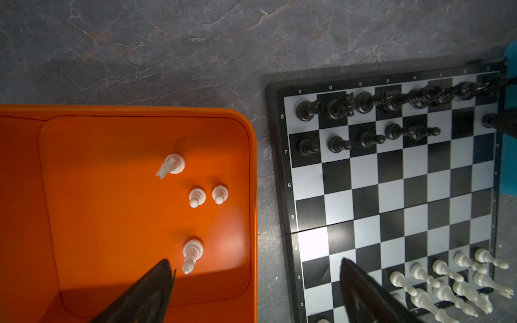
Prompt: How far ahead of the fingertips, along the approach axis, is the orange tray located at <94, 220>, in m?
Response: Something like 0.071 meters.

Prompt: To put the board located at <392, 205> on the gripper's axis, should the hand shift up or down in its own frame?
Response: Move the gripper down.

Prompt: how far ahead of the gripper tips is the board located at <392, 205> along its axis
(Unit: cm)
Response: The board located at <392, 205> is 9.8 centimeters ahead.

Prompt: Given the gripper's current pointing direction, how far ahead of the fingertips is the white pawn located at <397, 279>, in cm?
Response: 6.7 centimeters.

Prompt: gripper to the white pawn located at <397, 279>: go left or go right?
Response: Right, judging by the image.

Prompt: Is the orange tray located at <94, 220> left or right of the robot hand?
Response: left

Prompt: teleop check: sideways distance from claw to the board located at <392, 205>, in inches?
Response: About 6.1 inches right, I think.

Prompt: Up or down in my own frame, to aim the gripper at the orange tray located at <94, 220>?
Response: Shift down.

